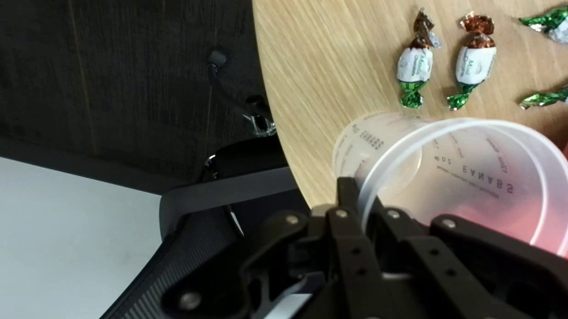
Say whether the point at <33, 127> sits closer to the lens than the point at <387, 40> does. Yes or no? No
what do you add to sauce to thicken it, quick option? A cornstarch slurry.
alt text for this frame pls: A black gripper at a translucent plastic cup on a light wood table, with wrapped candies nearby.
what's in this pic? A wrist-camera view of a black gripper at the rim of a translucent cup on a wooden table, with candies in green, white and brown wrappers beside it and a black chair and dark floor below.
